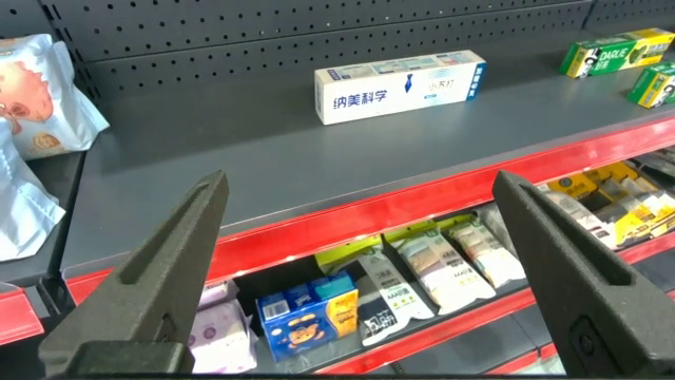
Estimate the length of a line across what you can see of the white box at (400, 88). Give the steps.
Real size ≈ 6.5 cm
Edges: (396, 60), (404, 111)
Size in pixels = √((404 - 396)² + (111 - 60)²) = 52 px
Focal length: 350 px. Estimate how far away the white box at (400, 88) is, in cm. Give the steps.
Depth = focal length × real size / size in pixels = 350 × 6.5 / 52 = 43.8 cm
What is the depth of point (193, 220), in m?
0.10
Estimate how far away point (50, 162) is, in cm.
38.3
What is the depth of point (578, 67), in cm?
53.0
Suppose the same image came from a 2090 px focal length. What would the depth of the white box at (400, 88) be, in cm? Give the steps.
Depth = focal length × real size / size in pixels = 2090 × 6.5 / 52 = 261.2 cm
